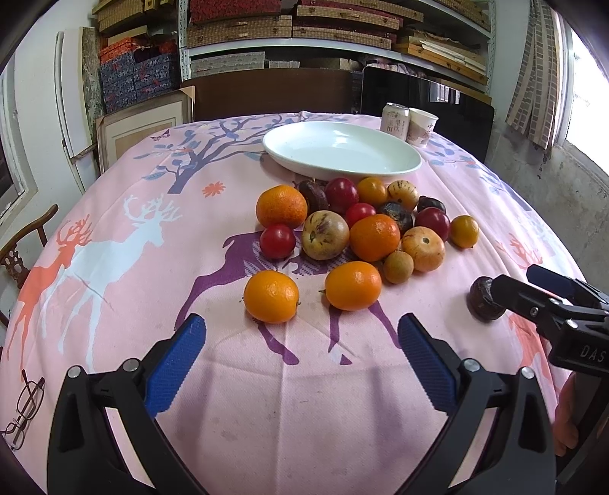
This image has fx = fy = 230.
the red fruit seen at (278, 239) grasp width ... 1.2 inches
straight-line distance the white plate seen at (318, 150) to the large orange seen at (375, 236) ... 10.1 inches
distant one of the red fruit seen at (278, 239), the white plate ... The white plate
